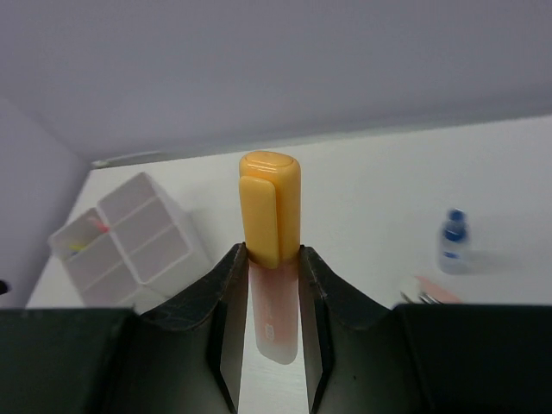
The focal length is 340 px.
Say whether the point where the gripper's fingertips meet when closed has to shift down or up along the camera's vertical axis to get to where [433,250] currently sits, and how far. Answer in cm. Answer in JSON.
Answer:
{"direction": "down", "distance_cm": 4.0}

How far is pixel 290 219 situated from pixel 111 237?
488 mm

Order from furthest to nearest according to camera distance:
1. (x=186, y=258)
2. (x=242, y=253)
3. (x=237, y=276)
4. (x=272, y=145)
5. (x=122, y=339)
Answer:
(x=272, y=145), (x=186, y=258), (x=242, y=253), (x=237, y=276), (x=122, y=339)

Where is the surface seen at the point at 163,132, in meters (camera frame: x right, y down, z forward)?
(-0.237, -0.158, 0.733)

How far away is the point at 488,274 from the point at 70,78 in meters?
0.753

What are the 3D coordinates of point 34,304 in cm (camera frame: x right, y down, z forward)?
(-49.1, 20.2, 69.0)

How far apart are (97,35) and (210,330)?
60.7 cm

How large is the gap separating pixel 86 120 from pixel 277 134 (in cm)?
42.5

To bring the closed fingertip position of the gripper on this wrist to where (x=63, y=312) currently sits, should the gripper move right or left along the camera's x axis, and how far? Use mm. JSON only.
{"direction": "left", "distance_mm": 21}

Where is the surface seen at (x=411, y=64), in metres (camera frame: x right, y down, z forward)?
(0.197, -0.200, 0.478)

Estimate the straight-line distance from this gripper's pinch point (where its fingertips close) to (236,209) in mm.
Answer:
475

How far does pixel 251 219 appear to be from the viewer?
0.127 m

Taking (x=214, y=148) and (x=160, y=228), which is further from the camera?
(x=214, y=148)

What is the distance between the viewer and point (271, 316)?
6.19 inches

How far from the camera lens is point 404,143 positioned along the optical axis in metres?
0.560

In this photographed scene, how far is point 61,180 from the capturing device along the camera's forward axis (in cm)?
77.9

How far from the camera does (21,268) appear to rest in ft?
2.278

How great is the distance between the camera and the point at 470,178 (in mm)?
489

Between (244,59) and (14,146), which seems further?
(14,146)

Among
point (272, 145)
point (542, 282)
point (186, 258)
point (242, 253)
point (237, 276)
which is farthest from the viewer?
point (272, 145)

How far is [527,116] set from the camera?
51.5 cm

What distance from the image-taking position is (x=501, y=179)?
470 millimetres

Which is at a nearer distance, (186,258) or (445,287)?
(445,287)

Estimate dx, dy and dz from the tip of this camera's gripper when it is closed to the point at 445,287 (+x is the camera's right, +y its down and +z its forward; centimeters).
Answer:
(21.8, 8.3, 27.7)

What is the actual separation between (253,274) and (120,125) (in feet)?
2.311

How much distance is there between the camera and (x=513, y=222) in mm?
436
